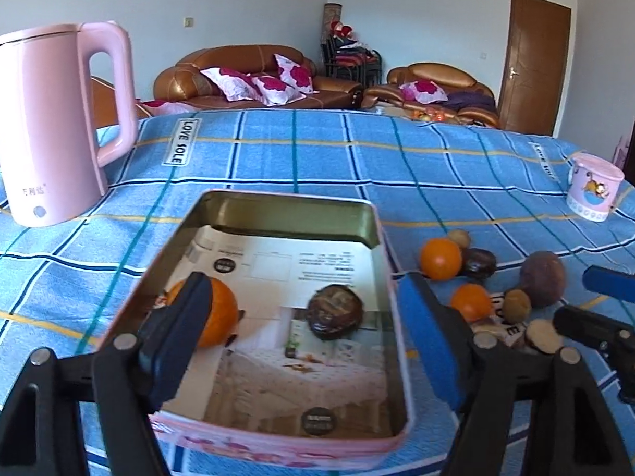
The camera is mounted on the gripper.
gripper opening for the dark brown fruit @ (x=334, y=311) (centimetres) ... 3.5
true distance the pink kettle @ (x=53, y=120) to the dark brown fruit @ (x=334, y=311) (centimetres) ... 32.1
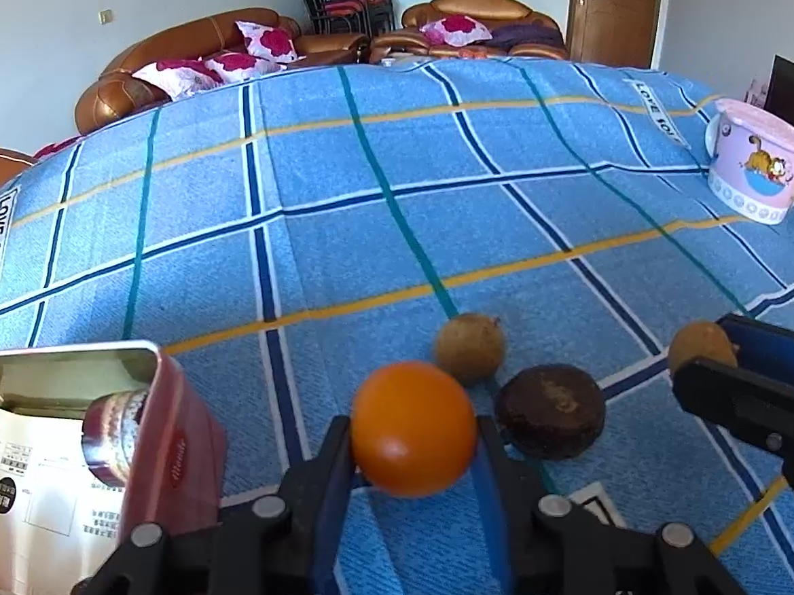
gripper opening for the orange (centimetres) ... 3.3
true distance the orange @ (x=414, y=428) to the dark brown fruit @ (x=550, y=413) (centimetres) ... 4.8
